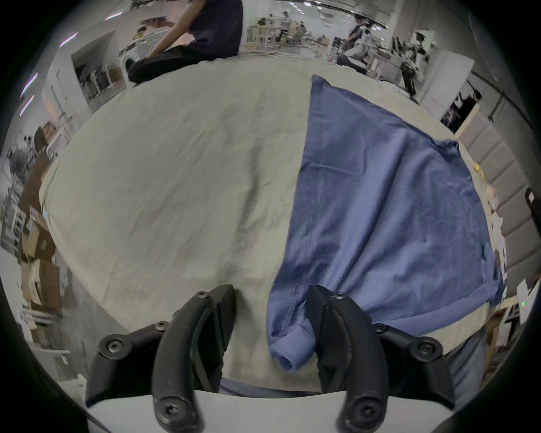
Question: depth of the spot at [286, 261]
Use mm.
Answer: 118 millimeters

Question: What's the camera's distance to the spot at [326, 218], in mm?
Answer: 136 millimeters

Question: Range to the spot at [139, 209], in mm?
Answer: 126 millimeters

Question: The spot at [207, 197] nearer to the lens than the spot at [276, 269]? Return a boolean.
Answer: false

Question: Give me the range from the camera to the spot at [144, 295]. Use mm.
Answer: 95 millimeters

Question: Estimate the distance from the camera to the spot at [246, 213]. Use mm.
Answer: 133 millimeters

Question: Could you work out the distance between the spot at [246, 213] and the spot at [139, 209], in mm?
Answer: 111 millimeters

